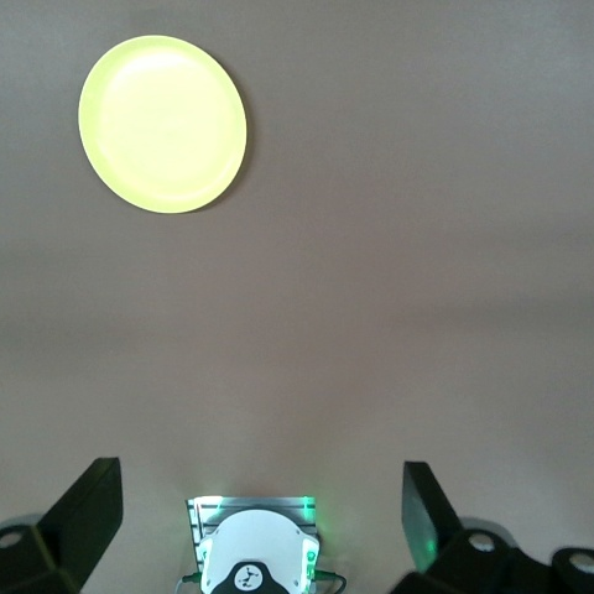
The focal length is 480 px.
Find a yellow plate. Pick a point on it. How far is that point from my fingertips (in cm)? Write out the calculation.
Where the fingertips would meet: at (267, 473), depth ≈ 16.4 cm
Yellow plate: at (162, 118), depth ≈ 53.6 cm
Forward = object depth - fingertip depth = 53.6 - 16.4 = 37.2 cm
Right of the fingertips ≈ -14.2 cm
Down from the fingertips ≈ -26.3 cm
Straight-line distance = sqrt(forward^2 + right^2 + down^2) = sqrt(37.2^2 + (-14.2)^2 + (-26.3)^2) = 47.7 cm
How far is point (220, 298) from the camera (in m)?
0.614
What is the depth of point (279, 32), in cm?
50.6
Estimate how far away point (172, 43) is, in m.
0.503
